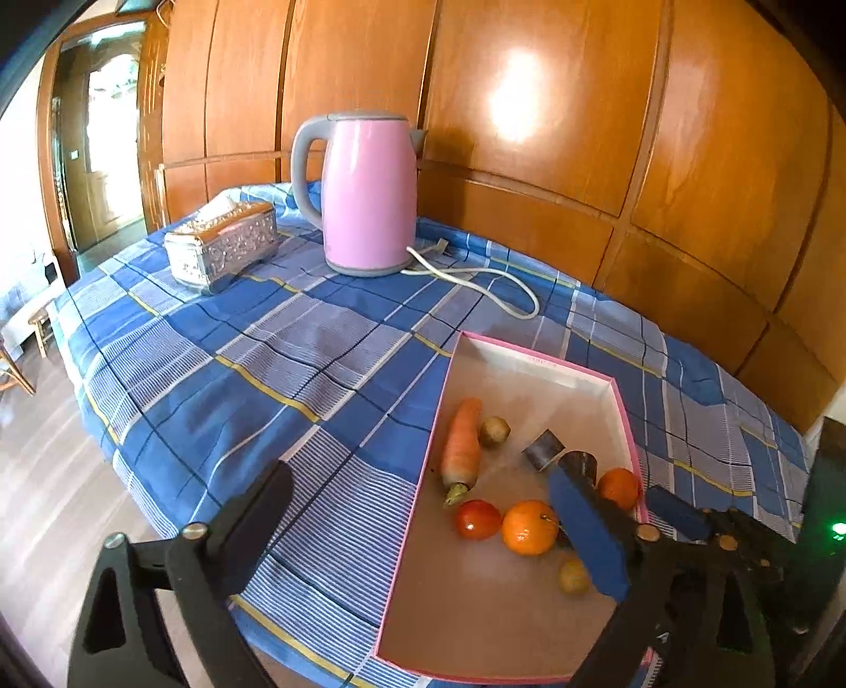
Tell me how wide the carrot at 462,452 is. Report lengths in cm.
About 2.8 cm.
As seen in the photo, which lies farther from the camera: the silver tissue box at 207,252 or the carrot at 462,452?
The silver tissue box.
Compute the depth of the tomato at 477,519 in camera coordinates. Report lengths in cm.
About 19.2 cm.
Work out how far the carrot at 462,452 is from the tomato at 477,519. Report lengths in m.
About 0.049 m.
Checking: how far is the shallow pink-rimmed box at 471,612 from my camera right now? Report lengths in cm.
About 16.3 cm.
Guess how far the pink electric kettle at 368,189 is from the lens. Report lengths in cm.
About 38.3 cm.
